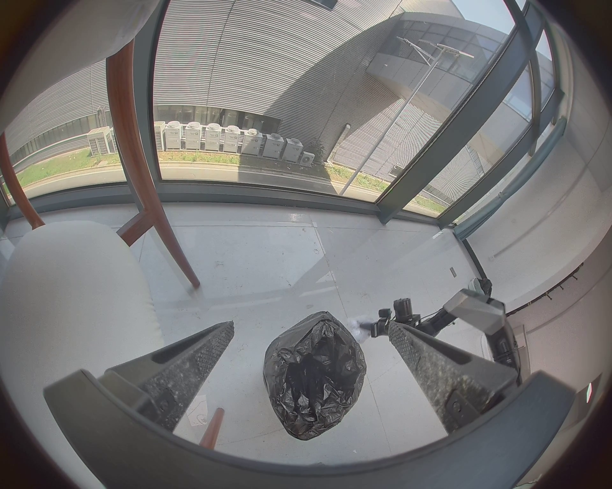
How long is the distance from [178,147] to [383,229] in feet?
4.146

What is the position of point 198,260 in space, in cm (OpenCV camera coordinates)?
(-39.2, 5.8, 53.0)

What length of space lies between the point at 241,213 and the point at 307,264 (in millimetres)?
377

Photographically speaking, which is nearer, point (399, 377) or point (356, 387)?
point (356, 387)

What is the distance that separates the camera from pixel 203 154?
20.70 inches

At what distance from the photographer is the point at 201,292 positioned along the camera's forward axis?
0.486m

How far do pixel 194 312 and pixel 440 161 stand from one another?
138.3 cm

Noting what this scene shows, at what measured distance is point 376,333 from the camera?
18.43 inches

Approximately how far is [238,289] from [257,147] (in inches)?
21.58

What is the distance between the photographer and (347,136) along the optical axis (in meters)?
0.655

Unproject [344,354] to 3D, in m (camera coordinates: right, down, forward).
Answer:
(0.087, 0.258, 0.341)

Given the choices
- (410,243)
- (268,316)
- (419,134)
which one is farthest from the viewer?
(410,243)

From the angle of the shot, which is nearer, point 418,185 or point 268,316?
point 268,316

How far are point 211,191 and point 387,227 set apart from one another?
3.841 feet

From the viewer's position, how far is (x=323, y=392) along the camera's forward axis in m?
0.291

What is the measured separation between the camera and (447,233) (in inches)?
76.63

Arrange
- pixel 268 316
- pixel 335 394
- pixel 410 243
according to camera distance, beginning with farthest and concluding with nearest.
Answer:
pixel 410 243
pixel 268 316
pixel 335 394

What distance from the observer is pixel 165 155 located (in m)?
0.454

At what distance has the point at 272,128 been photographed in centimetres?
53.8

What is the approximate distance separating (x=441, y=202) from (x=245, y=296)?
2061 mm

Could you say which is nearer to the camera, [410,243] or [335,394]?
[335,394]

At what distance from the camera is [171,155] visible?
0.467 meters

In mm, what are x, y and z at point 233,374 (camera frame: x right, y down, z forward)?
(-225, 393, 397)
